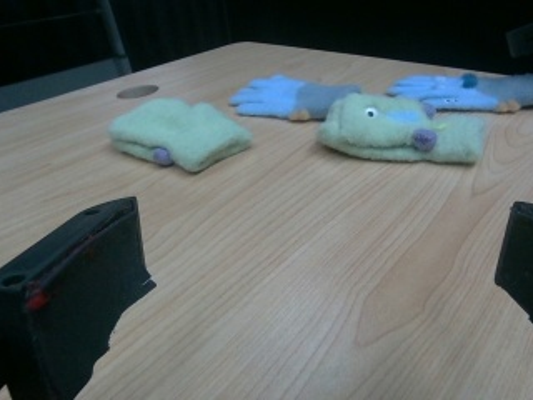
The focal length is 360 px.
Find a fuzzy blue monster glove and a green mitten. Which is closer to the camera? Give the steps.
Fuzzy blue monster glove: at (498, 95), depth ≈ 31.1 cm
Green mitten: at (170, 132), depth ≈ 27.9 cm
Comparison: 27.9 < 31.1
Closer: green mitten
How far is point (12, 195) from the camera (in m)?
0.257
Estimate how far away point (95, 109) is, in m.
0.398
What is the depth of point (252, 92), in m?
0.378
